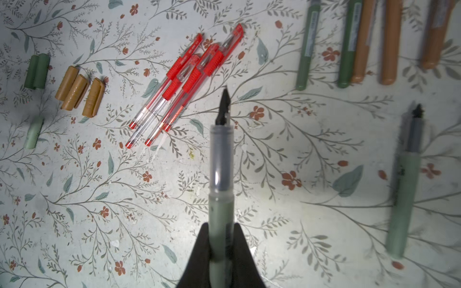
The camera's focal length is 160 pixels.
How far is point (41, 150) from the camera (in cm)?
28.5
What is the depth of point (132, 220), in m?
0.219
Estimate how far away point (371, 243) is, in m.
0.144
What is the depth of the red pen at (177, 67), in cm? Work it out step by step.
Actual span ≈ 14.7 cm
Opposite edges: (134, 128), (201, 34)
Apparent span = √((201 - 134)² + (128 - 34)²) = 115 px
Distance from the camera = focal length × actual span / apparent span = 160 × 14.7 / 115 = 20.5 cm
